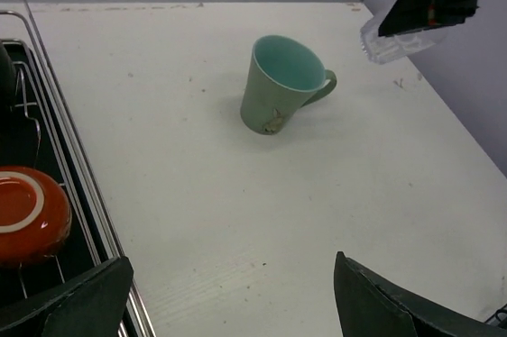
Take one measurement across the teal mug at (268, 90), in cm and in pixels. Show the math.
Actual size: about 13.5 cm
Endpoints: (241, 118), (310, 50)
Size in pixels = sqrt((310 - 241)^2 + (118 - 50)^2) = 97 px
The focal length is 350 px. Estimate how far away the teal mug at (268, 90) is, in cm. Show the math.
Depth = focal length * actual size / size in pixels = 350 * 13.5 / 97 = 48.7 cm
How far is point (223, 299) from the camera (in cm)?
40.0
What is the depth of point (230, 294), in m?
0.41
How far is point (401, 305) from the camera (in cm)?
9.1
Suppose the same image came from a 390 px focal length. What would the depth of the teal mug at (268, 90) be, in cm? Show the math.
Depth = focal length * actual size / size in pixels = 390 * 13.5 / 97 = 54.3 cm
